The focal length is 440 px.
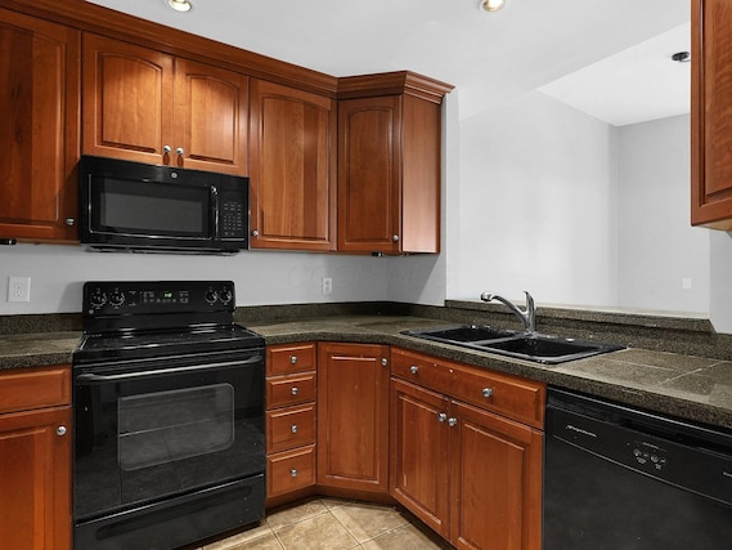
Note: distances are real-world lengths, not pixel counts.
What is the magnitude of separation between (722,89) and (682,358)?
35.2 inches

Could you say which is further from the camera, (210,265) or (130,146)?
(210,265)

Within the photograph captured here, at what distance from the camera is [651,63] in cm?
316

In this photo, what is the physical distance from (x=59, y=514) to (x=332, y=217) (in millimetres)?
1791

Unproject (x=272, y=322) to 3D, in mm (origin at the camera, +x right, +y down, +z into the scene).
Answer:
(-539, 273, 2503)

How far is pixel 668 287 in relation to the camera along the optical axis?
4272mm

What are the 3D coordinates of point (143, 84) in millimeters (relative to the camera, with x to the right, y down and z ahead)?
(-1018, -871, 1997)

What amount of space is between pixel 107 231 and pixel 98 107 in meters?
0.55

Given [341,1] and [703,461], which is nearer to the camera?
[703,461]

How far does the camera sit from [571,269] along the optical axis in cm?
410

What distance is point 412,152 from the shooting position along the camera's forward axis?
8.23 feet

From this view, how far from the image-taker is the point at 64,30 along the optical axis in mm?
1843

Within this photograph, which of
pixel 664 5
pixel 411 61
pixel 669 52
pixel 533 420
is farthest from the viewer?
pixel 669 52

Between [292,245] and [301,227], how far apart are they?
0.11 metres

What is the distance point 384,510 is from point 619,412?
1.41 m

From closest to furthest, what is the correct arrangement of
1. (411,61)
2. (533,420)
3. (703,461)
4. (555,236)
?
(703,461)
(533,420)
(411,61)
(555,236)

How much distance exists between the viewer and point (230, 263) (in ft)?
8.14

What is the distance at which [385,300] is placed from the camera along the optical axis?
9.87 feet

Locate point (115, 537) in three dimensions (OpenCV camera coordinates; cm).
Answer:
(-97, 101, 168)

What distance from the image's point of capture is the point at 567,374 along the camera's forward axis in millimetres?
1297

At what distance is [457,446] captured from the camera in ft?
5.61

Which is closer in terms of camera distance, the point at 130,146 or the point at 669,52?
the point at 130,146

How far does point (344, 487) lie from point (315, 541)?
0.31m
